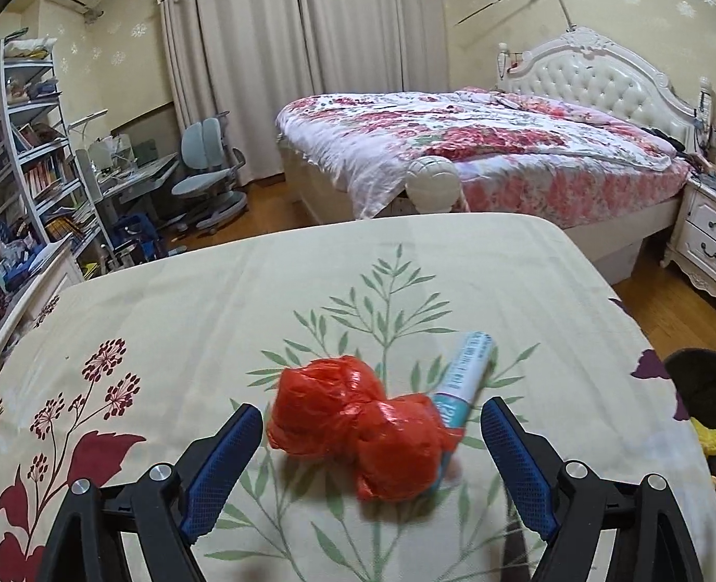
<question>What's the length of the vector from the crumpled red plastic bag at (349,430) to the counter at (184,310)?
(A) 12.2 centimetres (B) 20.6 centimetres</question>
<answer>(B) 20.6 centimetres</answer>
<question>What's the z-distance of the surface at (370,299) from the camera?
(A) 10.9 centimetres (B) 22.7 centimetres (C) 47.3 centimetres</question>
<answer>(B) 22.7 centimetres</answer>
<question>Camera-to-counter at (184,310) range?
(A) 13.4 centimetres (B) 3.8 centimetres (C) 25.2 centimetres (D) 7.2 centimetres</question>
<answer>(C) 25.2 centimetres</answer>
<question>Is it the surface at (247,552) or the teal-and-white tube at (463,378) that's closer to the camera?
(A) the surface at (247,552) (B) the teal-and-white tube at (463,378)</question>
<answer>(A) the surface at (247,552)</answer>
